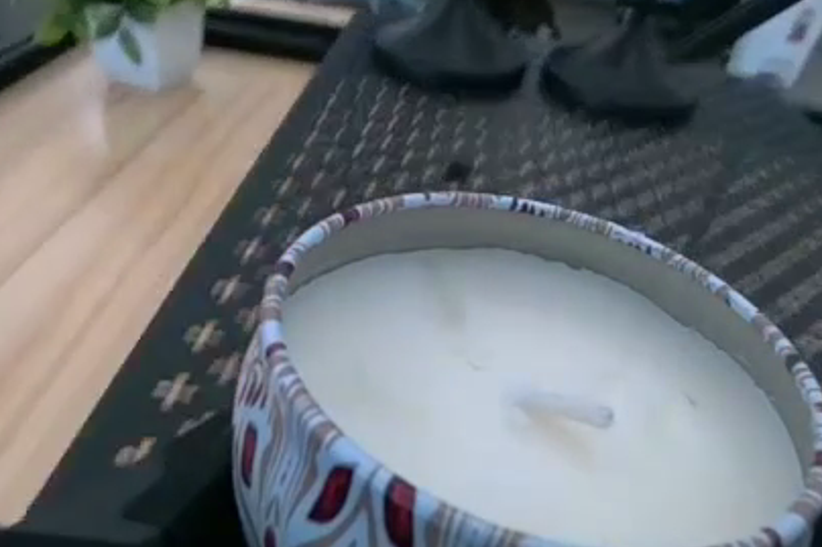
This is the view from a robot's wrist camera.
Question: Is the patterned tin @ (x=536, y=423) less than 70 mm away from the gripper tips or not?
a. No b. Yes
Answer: b.

